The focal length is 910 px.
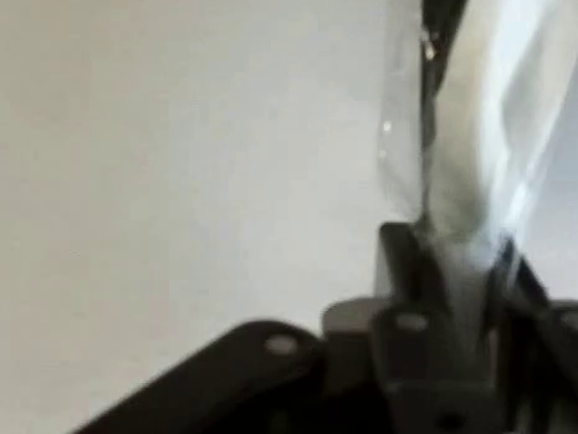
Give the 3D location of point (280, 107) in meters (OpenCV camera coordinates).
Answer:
(-0.002, -0.026, 0.213)

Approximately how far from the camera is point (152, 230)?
0.636 ft

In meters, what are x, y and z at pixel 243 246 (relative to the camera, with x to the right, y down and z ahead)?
(-0.010, 0.007, 0.203)

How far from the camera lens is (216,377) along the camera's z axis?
113 mm

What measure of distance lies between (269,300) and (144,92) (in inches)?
2.11

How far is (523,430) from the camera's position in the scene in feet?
0.447

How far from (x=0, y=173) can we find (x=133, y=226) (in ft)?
0.096

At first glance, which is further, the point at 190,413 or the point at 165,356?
the point at 165,356

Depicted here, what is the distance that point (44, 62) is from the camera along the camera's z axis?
18.8cm

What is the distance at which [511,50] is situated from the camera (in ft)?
0.495

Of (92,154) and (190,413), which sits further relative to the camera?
(92,154)

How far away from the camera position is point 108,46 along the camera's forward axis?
0.196 m

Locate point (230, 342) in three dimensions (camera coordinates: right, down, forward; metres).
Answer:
(-0.008, 0.017, 0.122)

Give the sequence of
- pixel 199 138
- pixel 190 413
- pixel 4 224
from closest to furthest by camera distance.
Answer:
pixel 190 413
pixel 4 224
pixel 199 138

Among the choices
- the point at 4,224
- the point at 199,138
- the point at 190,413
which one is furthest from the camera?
the point at 199,138

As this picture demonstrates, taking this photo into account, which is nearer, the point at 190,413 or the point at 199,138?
the point at 190,413

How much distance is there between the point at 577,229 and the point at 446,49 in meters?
0.113

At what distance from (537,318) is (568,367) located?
1.5 centimetres

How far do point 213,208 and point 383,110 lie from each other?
0.052 metres

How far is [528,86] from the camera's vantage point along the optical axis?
153 mm

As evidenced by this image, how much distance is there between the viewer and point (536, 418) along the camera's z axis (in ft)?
0.430

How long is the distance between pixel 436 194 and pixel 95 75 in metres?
0.081

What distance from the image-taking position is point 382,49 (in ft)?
0.752
